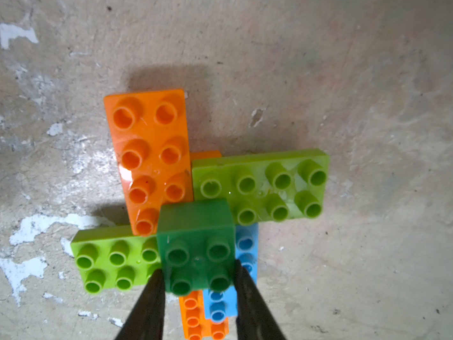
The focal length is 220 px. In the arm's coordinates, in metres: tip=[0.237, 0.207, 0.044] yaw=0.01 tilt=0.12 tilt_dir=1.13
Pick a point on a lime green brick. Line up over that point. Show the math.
Lime green brick: pixel (272, 186)
Going straight down, the gripper lands at: (199, 281)
Gap right in the picture ≈ 0.033 m
Gap up in the picture ≈ 0.036 m
Picture right, in the arm's axes = (cos(yaw), sin(yaw)) = (cos(0.01), sin(0.01)) = (1.000, 0.010)
Picture up, in the arm's axes = (-sin(yaw), cos(yaw)) = (-0.010, 1.000)
Move = gap right * picture right + gap up * picture up = 0.033 * (1.000, 0.010) + 0.036 * (-0.010, 1.000) = (0.033, 0.036) m
Goal = tip + move = (0.237, 0.207) + (0.033, 0.036) = (0.270, 0.243) m
Length of the move = sqrt(0.033^2 + 0.036^2) = 0.049 m
Lined up before moving (within 0.02 m)? 0.049 >= 0.02, so no
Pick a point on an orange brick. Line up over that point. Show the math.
Orange brick: pixel (147, 116)
Going straight down, the gripper lands at: (199, 281)
Gap right in the picture ≈ -0.020 m
Gap up in the picture ≈ 0.064 m
Picture right, in the arm's axes = (cos(yaw), sin(yaw)) = (cos(0.01), sin(0.01)) = (1.000, 0.010)
Picture up, in the arm's axes = (-sin(yaw), cos(yaw)) = (-0.010, 1.000)
Move = gap right * picture right + gap up * picture up = -0.020 * (1.000, 0.010) + 0.064 * (-0.010, 1.000) = (-0.021, 0.064) m
Goal = tip + move = (0.237, 0.207) + (-0.021, 0.064) = (0.216, 0.271) m
Length of the move = sqrt((-0.021)^2 + 0.064^2) = 0.067 m
Lined up before moving (within 0.02 m)? 0.067 >= 0.02, so no
